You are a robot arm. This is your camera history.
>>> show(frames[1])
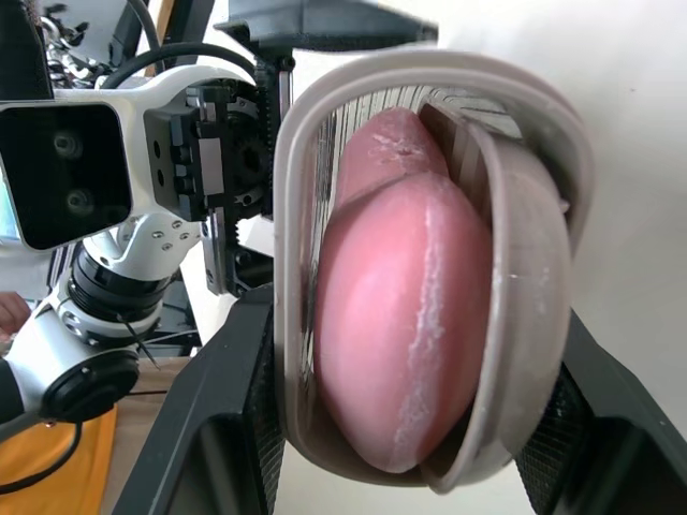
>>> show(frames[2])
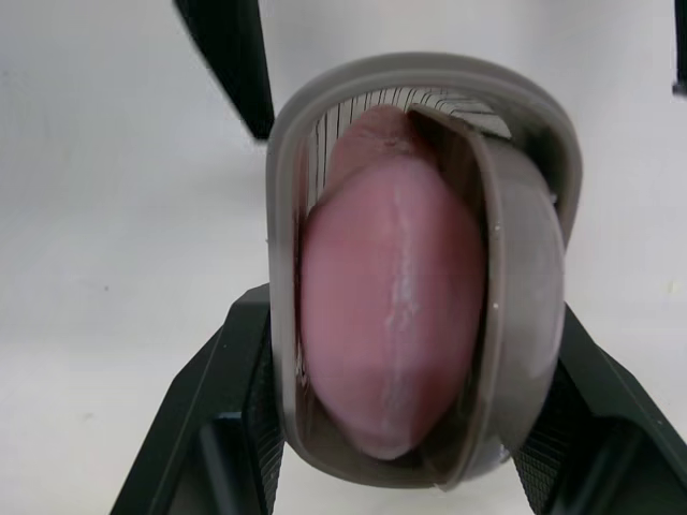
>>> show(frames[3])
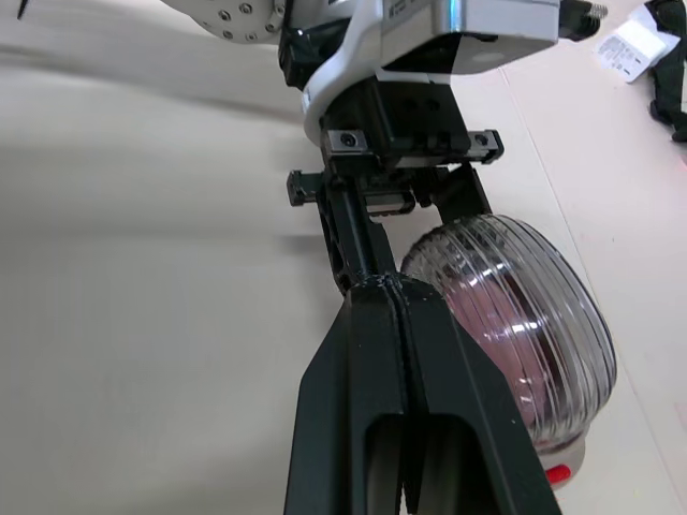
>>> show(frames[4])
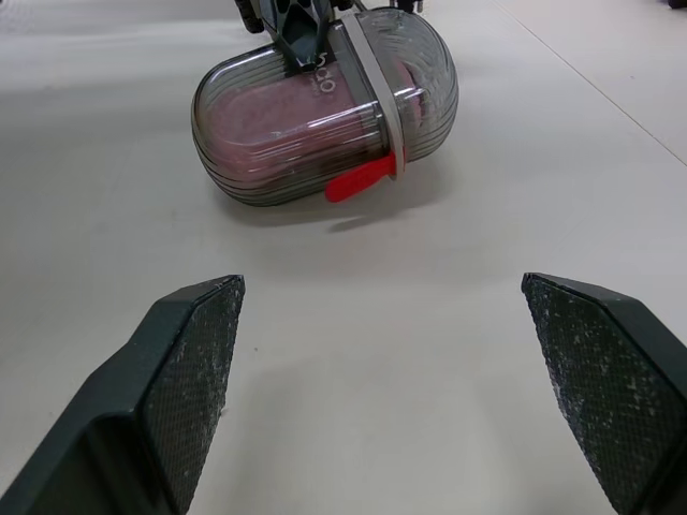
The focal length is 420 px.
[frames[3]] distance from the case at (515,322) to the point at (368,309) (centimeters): 5.4
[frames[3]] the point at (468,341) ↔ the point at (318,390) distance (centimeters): 2.7
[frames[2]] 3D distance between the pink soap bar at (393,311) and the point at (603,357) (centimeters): 3.7
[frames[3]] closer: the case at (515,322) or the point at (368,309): point at (368,309)
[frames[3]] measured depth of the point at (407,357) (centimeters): 6.6
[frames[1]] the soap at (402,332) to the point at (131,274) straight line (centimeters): 24.4
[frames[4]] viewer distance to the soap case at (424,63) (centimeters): 18.4
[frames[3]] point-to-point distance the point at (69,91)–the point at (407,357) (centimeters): 25.5
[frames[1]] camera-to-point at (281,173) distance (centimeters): 6.1
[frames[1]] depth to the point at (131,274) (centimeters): 25.5
